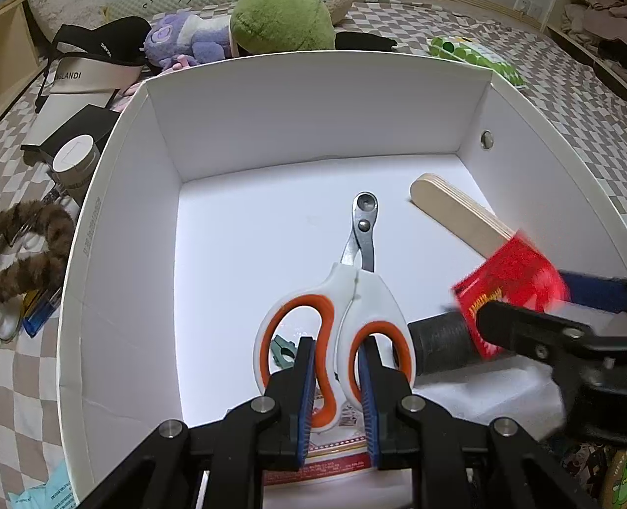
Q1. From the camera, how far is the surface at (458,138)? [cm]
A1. approximately 28.2 cm

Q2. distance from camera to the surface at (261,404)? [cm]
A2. approximately 7.7 cm

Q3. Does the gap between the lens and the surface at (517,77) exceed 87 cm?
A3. nope

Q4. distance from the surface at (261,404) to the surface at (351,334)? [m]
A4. approximately 0.044 m

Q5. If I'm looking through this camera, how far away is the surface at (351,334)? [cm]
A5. approximately 10.8 cm

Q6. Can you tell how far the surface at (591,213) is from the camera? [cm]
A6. approximately 14.7 cm

